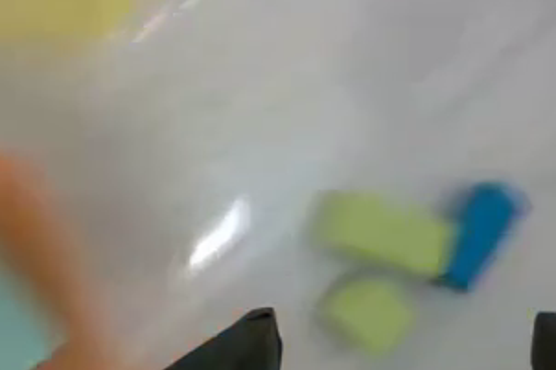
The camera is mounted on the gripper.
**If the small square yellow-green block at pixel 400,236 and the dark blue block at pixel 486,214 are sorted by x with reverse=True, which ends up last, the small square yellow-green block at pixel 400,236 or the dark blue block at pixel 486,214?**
the small square yellow-green block

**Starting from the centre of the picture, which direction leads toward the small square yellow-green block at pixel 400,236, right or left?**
right

